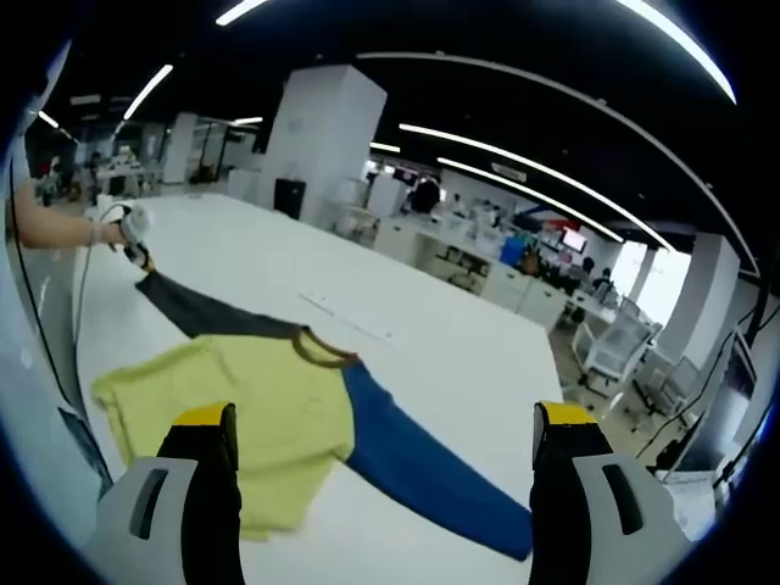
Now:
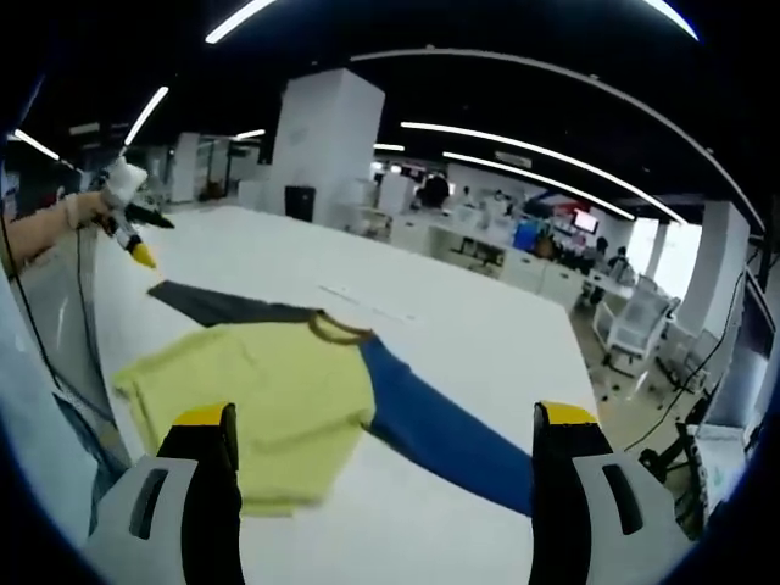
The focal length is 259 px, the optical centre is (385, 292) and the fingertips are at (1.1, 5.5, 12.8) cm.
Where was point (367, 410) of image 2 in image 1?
[346, 443]
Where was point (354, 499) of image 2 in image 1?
[330, 527]
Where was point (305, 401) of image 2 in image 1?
[285, 429]
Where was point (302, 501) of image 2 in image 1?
[278, 529]
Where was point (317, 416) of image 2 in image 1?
[295, 445]
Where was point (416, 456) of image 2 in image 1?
[393, 492]
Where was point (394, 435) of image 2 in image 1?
[371, 470]
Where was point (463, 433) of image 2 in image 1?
[442, 470]
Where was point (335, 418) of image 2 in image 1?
[314, 449]
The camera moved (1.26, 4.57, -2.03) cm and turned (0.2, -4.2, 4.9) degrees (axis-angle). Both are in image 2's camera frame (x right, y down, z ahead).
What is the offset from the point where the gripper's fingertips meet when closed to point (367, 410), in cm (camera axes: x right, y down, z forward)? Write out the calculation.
Match in image 1: (346, 443)
Lens distortion: too large to triangulate
Depth ≈ 31.5 cm
Right of the camera ≈ -2.3 cm
Down from the camera ≈ 15.5 cm
From the fingertips = (right, down, depth) - fingertips = (-2.3, 15.5, 31.5) - (1.1, 5.5, 12.8) = (-3.4, 10.0, 18.7) cm
Is that point where the fingertips would close? no
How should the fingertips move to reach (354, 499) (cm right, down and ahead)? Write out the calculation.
Match in image 1: (330, 527)
Lens distortion: too large to triangulate
Depth ≈ 20.9 cm
Right of the camera ≈ -3.3 cm
Down from the camera ≈ 22.0 cm
From the fingertips = (right, down, depth) - fingertips = (-3.3, 22.0, 20.9) - (1.1, 5.5, 12.8) = (-4.4, 16.5, 8.1) cm
Is that point where the fingertips would close? no
